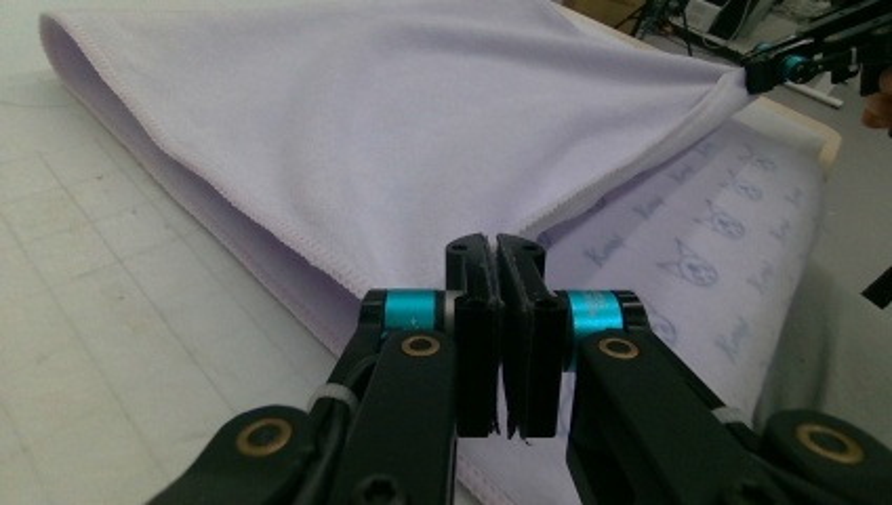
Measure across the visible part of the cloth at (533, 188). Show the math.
True span ≈ 35.5 cm
Edges: (117, 134), (799, 223)
Span in pixels = sqrt((799 - 117)^2 + (223 - 134)^2) = 688 px
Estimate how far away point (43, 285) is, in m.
0.140
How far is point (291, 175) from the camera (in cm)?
17.7
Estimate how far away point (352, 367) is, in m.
0.072
